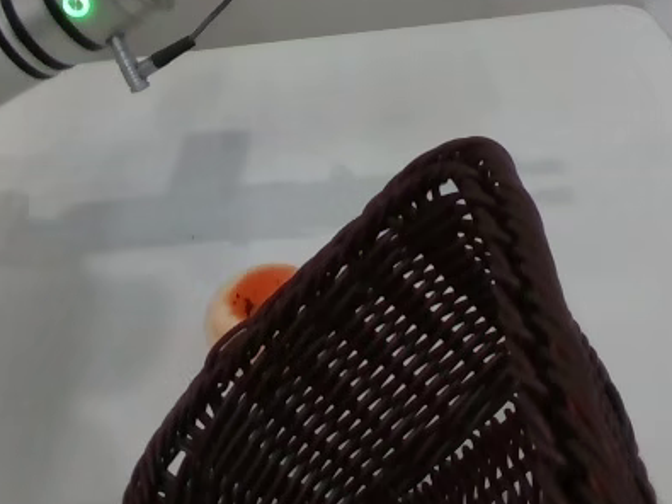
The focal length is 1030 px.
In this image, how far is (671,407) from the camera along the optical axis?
44.9 cm

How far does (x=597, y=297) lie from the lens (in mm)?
508

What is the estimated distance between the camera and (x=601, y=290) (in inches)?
20.19

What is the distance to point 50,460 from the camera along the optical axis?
1.524 ft

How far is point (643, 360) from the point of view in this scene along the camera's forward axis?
18.61 inches

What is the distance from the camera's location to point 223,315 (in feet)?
1.539

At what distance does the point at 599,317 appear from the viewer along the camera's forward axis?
497 mm
